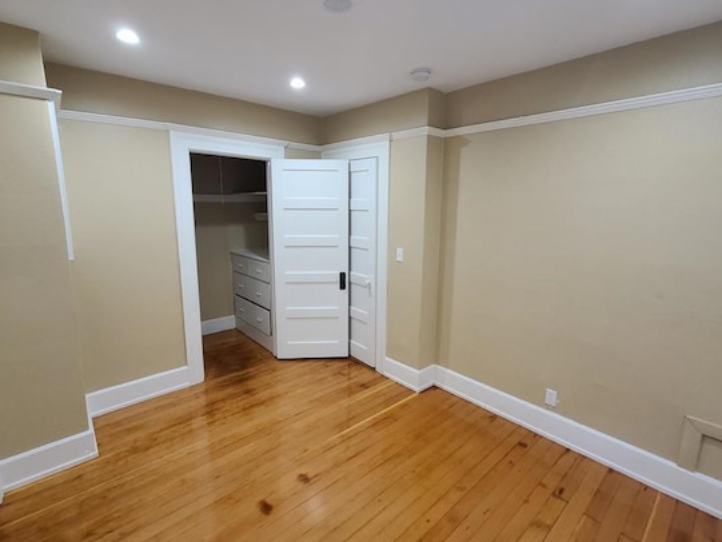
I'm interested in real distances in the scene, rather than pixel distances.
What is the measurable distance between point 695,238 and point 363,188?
2.45 meters

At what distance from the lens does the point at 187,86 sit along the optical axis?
2.86 meters

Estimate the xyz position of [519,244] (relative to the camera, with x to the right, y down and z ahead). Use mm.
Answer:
(1188, -199, 2624)

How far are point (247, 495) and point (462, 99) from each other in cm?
317

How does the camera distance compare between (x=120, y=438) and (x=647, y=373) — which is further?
(x=120, y=438)

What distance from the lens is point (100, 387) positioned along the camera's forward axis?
2.80 metres

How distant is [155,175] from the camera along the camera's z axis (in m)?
2.85

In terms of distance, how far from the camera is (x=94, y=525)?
1869 mm

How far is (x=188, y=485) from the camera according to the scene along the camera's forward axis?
2134 millimetres

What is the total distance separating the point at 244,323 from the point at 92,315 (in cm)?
200

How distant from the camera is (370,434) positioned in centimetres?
260

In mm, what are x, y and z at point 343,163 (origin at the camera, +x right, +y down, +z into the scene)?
(-170, -1075, 3496)

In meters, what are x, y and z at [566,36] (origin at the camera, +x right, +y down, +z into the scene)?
(1.16, -1.33, 1.96)

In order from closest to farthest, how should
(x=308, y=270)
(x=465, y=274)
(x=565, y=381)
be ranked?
(x=565, y=381) < (x=465, y=274) < (x=308, y=270)

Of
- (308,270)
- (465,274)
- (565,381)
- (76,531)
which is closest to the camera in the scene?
(76,531)

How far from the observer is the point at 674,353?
2.01 m

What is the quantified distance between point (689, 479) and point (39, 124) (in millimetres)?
4154

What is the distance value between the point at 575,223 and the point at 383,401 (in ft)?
6.58

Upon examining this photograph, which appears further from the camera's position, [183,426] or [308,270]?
[308,270]

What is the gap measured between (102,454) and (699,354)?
3.68m

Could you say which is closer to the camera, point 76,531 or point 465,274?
point 76,531

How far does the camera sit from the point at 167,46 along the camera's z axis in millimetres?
2132

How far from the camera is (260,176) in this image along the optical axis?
5.01 m
